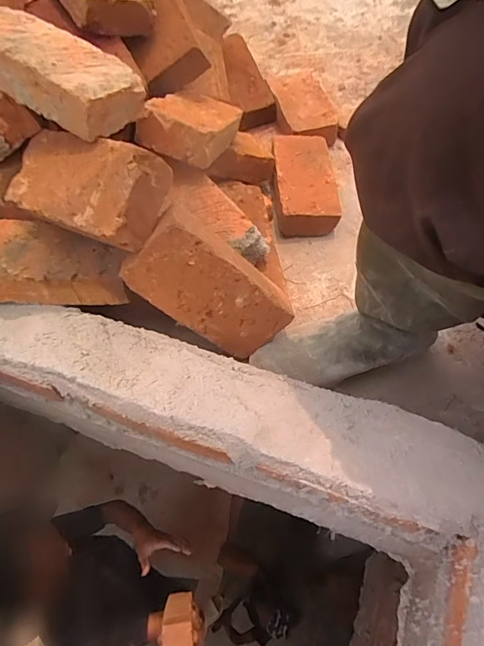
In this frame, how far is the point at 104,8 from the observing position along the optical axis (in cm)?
58.6

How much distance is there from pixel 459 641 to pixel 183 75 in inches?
30.63

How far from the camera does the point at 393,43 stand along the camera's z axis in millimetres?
1163

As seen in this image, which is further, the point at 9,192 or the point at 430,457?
the point at 9,192

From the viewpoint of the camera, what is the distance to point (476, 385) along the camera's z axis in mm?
609

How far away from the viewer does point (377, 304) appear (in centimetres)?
46.6

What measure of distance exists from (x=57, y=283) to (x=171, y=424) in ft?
0.748

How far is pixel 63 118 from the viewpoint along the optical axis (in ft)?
1.601

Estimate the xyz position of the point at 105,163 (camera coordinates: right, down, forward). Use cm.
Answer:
(-14.9, -17.4, 48.2)

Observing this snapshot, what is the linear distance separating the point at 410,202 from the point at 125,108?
384 mm

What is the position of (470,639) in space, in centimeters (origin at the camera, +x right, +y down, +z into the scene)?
(19.4, 26.8, 34.4)

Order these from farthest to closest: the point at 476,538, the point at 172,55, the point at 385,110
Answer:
1. the point at 172,55
2. the point at 476,538
3. the point at 385,110

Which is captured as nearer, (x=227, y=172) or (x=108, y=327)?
(x=108, y=327)

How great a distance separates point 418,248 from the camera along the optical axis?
30.8 centimetres

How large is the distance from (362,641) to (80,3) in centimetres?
167.6

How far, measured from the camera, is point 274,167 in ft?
2.646

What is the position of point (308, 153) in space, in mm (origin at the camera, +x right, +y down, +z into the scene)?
(128, -323, 822)

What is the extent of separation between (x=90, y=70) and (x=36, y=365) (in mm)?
345

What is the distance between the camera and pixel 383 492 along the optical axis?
0.411m

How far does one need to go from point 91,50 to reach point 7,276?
0.287 metres

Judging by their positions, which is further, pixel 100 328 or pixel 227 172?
pixel 227 172

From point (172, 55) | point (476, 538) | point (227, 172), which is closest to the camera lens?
point (476, 538)

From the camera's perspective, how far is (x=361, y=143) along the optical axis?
12.56 inches
